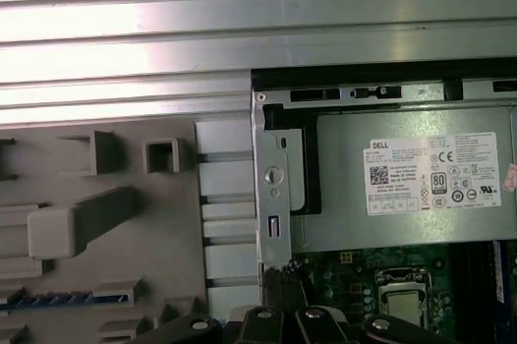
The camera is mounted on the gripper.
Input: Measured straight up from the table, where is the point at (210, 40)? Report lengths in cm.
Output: approximately 0.0 cm
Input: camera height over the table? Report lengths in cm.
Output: approximately 37.2 cm
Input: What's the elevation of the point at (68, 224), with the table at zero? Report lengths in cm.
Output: approximately 14.1 cm
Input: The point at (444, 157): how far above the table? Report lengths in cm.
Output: approximately 15.5 cm
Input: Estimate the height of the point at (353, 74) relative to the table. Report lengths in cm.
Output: approximately 16.9 cm
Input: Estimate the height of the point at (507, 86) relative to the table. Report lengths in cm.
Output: approximately 16.5 cm
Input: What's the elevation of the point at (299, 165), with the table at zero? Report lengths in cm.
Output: approximately 16.7 cm
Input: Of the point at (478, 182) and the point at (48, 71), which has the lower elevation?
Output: the point at (48, 71)
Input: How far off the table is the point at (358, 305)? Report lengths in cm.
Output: approximately 1.6 cm
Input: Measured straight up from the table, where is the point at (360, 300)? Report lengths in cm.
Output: approximately 1.6 cm
